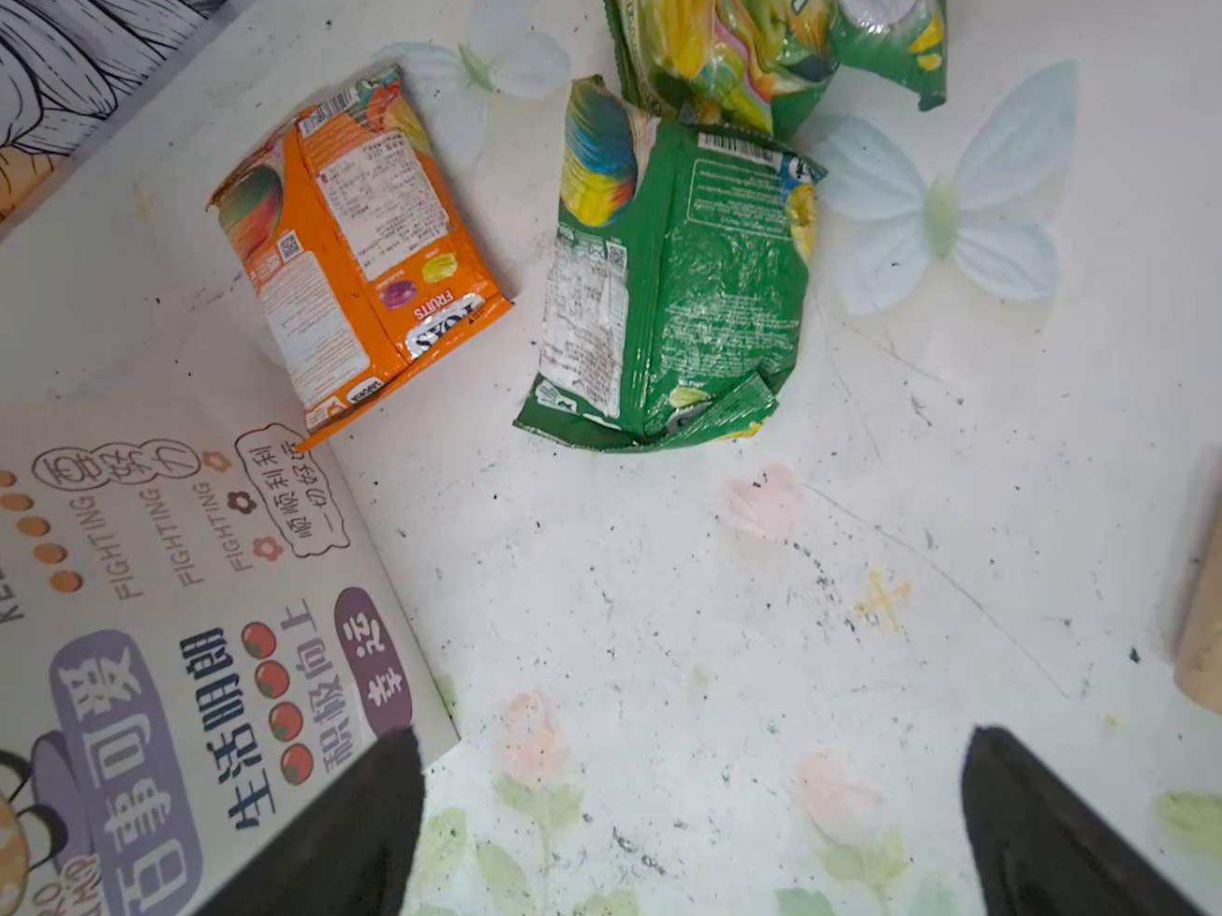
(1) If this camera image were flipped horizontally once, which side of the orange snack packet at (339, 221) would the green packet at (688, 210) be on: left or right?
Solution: left
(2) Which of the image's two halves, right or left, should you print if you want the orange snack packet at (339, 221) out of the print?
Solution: right
